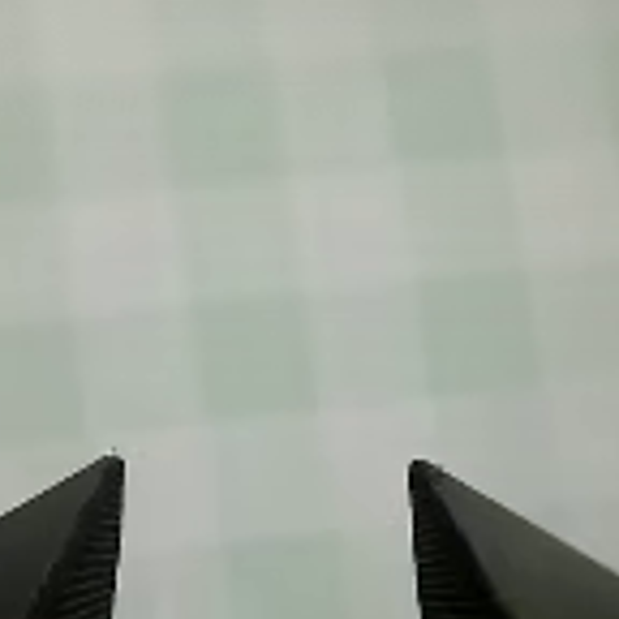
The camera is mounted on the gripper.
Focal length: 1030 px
The point at (49,32) sits 343 millimeters from the camera.
The point at (548,380) lies at roughly 343 millimeters from the camera.
The point at (401,573) sits 331 millimeters from the camera.
Measured from the camera, the point at (573,500) is 339 millimeters away.
The z-distance from the camera to the point at (23,79) is 341 millimeters.
The point at (298,58) appears at a camera distance of 349 millimeters.
